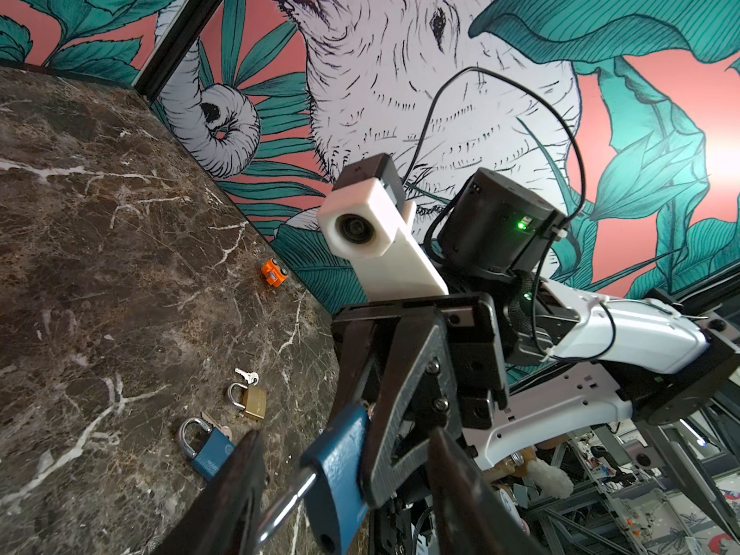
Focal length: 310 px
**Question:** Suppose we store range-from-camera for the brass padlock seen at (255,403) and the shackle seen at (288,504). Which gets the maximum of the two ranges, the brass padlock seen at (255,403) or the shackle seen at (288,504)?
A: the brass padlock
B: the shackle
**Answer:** A

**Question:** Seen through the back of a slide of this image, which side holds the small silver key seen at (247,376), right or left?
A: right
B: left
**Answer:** A

